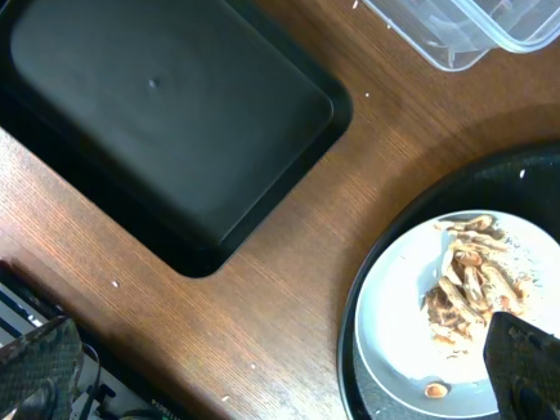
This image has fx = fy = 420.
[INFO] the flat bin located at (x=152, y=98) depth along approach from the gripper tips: 269 millimeters.
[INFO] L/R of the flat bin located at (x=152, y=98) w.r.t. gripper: Left.
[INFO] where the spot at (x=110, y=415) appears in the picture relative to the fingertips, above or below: Below.
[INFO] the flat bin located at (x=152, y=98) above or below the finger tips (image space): Above.
